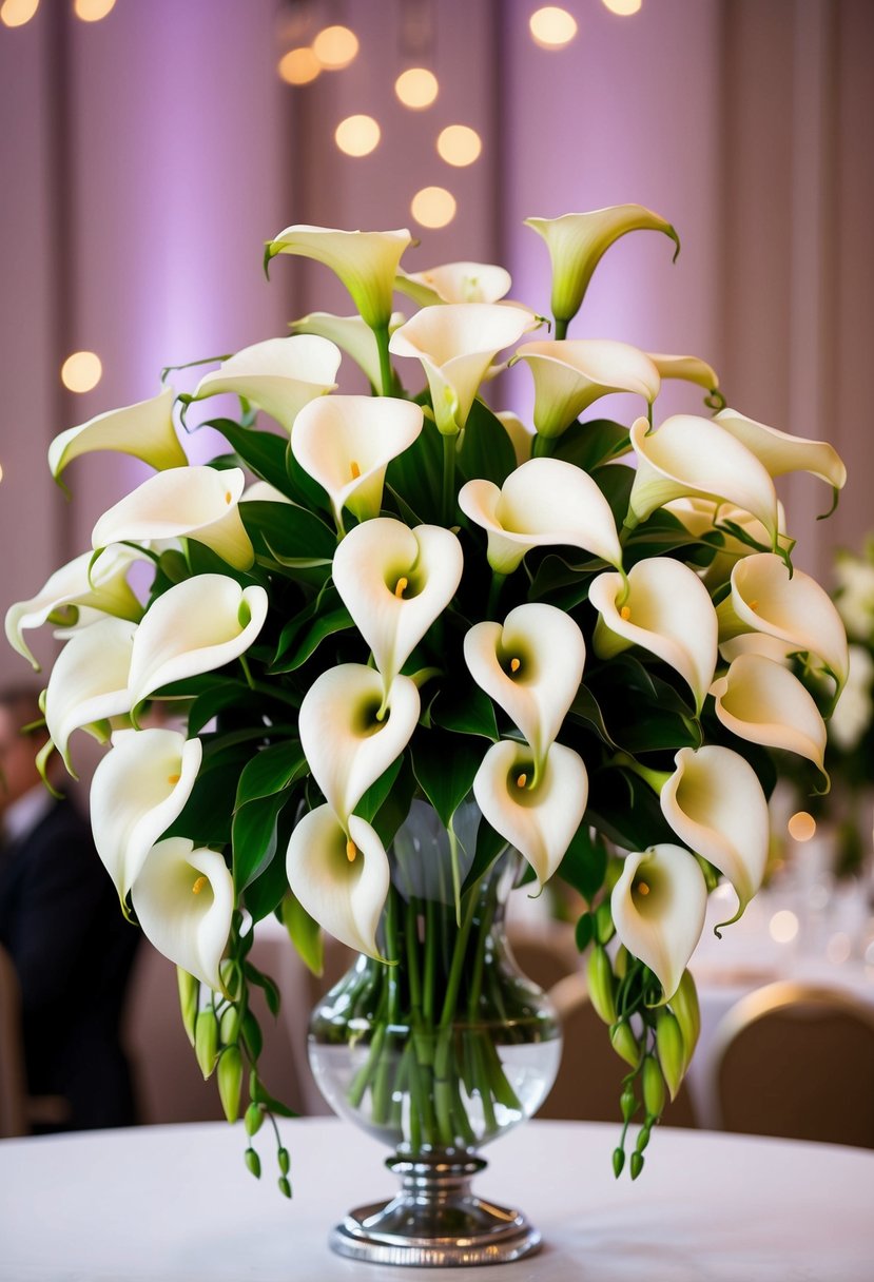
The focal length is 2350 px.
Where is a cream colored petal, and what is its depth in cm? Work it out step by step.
Position in the image: (660, 910)
Edges: (658, 845), (665, 1001)
Size in pixels = sqrt((665 - 658)^2 + (1001 - 845)^2) = 156 px
Physical size ≈ 9.2 cm
Distance from the camera = focal length * physical size / size in pixels = 2350 * 9.2 / 156 = 138.6 cm
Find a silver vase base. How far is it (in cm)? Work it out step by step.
Position in the image: (434, 1221)
Edges: (332, 1230), (527, 1221)
Size in pixels = sqrt((527 - 332)^2 + (1230 - 1221)^2) = 195 px
Physical size ≈ 12.8 cm
Distance from the camera = focal length * physical size / size in pixels = 2350 * 12.8 / 195 = 154.3 cm
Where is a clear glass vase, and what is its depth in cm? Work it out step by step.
Position in the image: (435, 1051)
Edges: (432, 809), (432, 1263)
Size in pixels = 1263 - 809 = 454 px
Physical size ≈ 29.6 cm
Distance from the camera = focal length * physical size / size in pixels = 2350 * 29.6 / 454 = 153.2 cm
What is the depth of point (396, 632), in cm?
133.6
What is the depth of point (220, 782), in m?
1.473
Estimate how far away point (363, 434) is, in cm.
141.5
